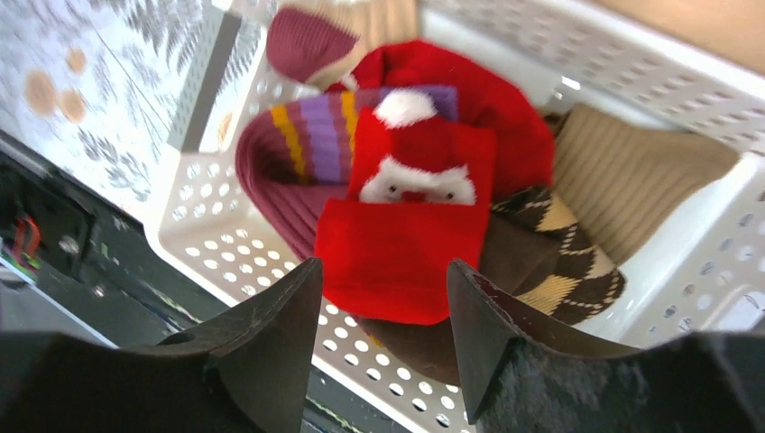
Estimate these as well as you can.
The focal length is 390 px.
[INFO] the red sock at (407, 63) approach-axis distance ahead of gripper: 11.4 cm.
[INFO] the red sock at (407, 63) side-to-side offset from the jaws: 1.2 cm right.
